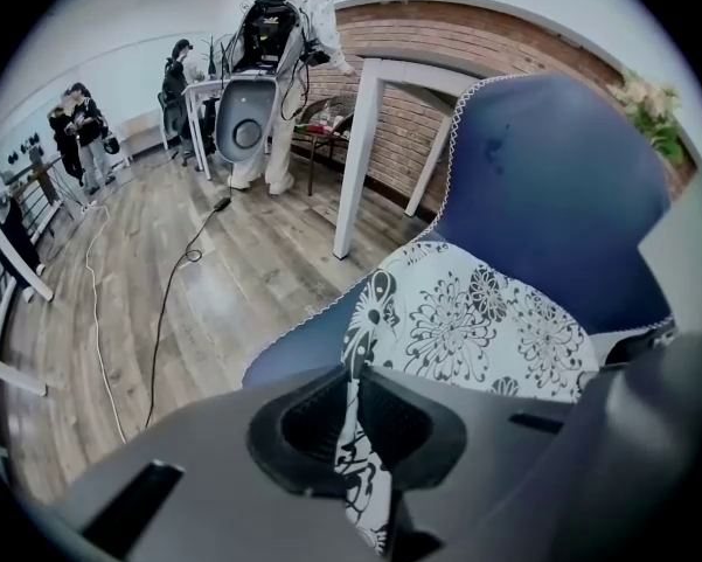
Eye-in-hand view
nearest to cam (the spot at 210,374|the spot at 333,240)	The spot at 210,374
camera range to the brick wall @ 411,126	0.868m
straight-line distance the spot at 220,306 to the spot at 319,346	0.611m
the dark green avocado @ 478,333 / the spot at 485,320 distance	Not visible
